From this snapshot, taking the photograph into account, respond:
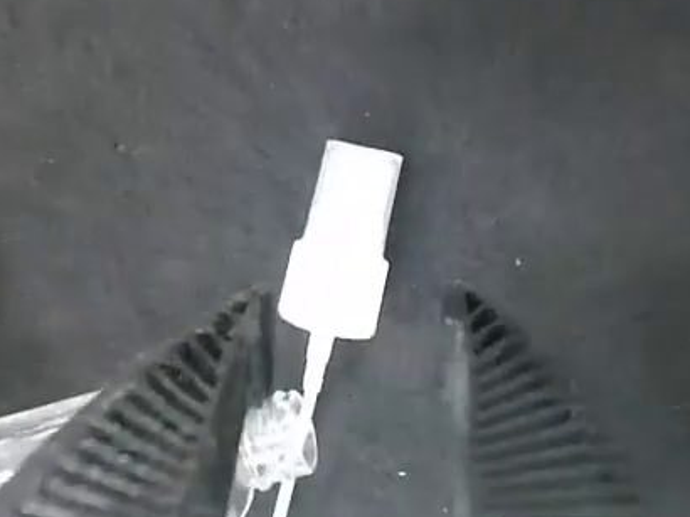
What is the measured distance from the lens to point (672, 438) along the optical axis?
0.665 feet

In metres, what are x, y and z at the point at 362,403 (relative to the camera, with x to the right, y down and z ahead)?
(0.005, 0.039, 0.209)

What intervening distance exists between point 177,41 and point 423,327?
9.6 cm

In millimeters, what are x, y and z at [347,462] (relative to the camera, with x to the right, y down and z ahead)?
(1, 55, 212)

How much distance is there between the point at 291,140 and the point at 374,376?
0.07m

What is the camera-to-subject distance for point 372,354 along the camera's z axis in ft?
0.68

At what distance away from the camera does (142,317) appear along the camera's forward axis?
20.6 cm

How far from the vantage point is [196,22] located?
7.34 inches

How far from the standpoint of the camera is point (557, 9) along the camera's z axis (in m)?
0.18

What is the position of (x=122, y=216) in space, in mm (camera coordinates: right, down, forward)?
(-59, -11, 201)

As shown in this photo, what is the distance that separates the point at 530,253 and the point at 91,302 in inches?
4.59

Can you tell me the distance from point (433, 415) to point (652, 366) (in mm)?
57

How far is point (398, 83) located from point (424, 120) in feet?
0.04

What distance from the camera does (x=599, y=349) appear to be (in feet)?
0.65

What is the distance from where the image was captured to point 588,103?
18.2cm

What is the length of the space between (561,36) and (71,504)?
0.15 metres

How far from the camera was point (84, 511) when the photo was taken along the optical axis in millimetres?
88

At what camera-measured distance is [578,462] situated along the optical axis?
3.80 inches
